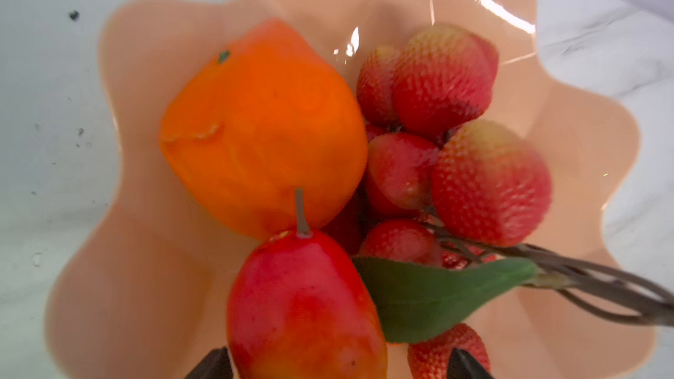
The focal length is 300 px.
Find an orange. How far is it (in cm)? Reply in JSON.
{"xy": [261, 129], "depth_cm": 8.7}
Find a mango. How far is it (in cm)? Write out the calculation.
Location: (307, 341)
Edges: (240, 377), (379, 325)
Size in pixels = √((379 − 240)² + (377 − 325)²) = 148 px
True size ≈ 4.4 cm
Depth = focal length × true size ÷ size in pixels = 300 × 4.4 ÷ 148 = 8.9 cm
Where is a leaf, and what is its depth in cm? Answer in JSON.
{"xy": [430, 290], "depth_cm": 9.7}
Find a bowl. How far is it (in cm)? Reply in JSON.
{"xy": [116, 258], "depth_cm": 10.4}
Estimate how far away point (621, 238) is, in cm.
23.3
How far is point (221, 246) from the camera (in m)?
0.137
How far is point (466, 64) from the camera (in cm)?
11.2
